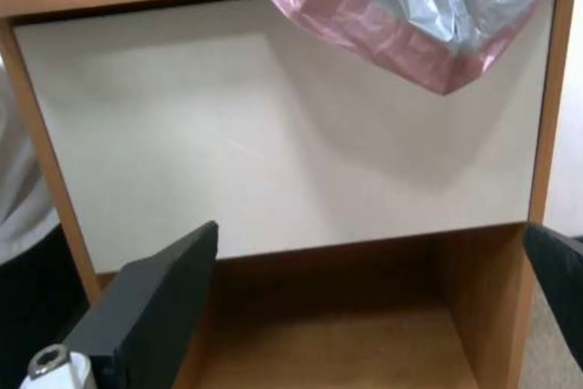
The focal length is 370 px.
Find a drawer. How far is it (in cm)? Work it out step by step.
Location: (189, 116)
Endpoints: (54, 150), (541, 92)
Span in pixels = sqrt((541 - 54)^2 + (150 - 92)^2) = 490 px
Real span: about 35.3 cm
Distance = focal length * real span / span in pixels = 370 * 35.3 / 490 = 26.7 cm
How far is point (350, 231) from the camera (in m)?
0.297
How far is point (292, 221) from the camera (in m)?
0.290
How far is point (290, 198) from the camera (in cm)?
28.3
